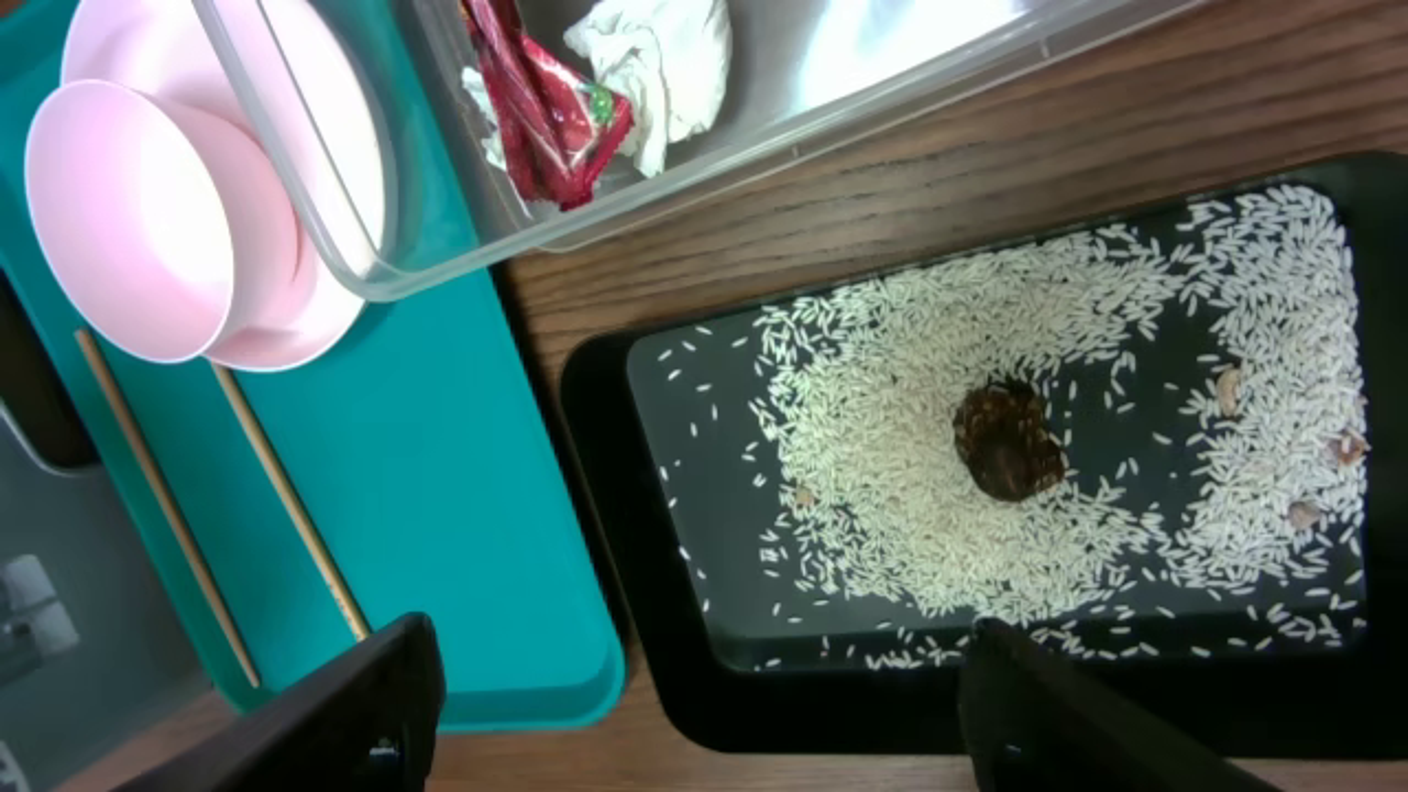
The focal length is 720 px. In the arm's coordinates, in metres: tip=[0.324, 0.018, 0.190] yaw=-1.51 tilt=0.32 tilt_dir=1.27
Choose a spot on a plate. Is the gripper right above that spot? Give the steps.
Plate: pixel (139, 45)
Where the gripper would land: (852, 333)
Gap right in the picture ≈ -0.331 m
Gap up in the picture ≈ 0.112 m
Picture right, in the arm's axes = (cos(yaw), sin(yaw)) = (cos(-1.51), sin(-1.51)) = (0.061, -0.998)
Picture up, in the arm's axes = (-sin(yaw), cos(yaw)) = (0.998, 0.061)
Move = gap right * picture right + gap up * picture up = -0.331 * (0.061, -0.998) + 0.112 * (0.998, 0.061) = (0.092, 0.337) m
New position = tip + move = (0.324, 0.018) + (0.092, 0.337) = (0.416, 0.355) m
Length of the move = sqrt(0.092^2 + 0.337^2) = 0.349 m
Lined up (within 0.02 m)? 0.349 >= 0.02, so no
